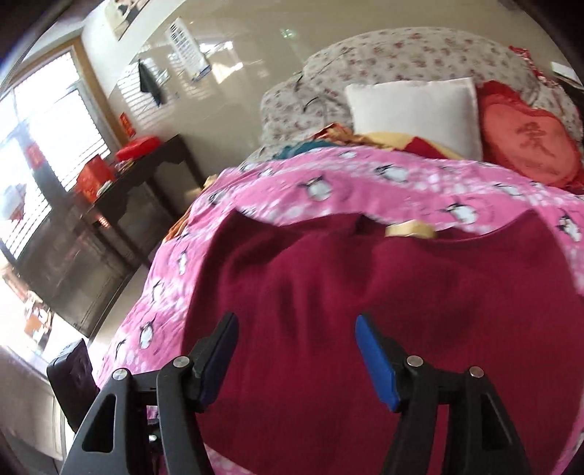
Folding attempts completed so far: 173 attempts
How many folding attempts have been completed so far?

A total of 173 folding attempts have been completed so far.

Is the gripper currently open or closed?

The gripper is open.

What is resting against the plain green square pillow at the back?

The plain square pillow at the back is white, not green.

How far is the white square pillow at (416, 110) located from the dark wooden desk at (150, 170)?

About 162.3 cm.

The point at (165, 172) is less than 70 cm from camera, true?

No.

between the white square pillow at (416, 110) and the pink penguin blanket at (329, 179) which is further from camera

The white square pillow.

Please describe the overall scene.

A dark red cloth is spread over a pink blanket with a penguin pattern, and a small pale yellow block rests on the cloth. Several cushions lie behind the blanket, and a dark piece of furniture with red items on it stands to the left near a bright window.

